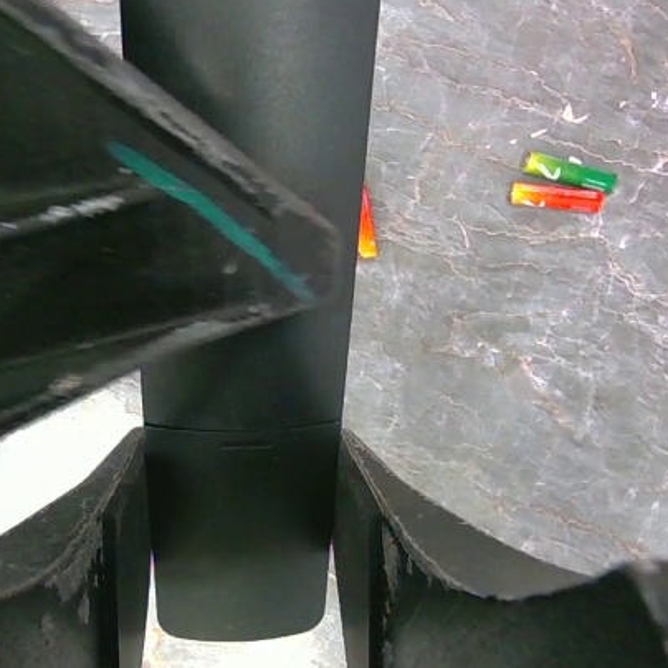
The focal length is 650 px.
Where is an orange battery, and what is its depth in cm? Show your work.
Pixel: (572, 199)
Opposite edges: (511, 192), (603, 202)
Apparent size = √((603 − 511)² + (202 − 192)²) = 93 px
Real size ≈ 4.4 cm
Distance = focal length × real size / apparent size = 650 × 4.4 / 93 = 30.8 cm
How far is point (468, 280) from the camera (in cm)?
31.8
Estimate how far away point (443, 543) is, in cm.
8.4
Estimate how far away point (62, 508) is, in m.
0.099
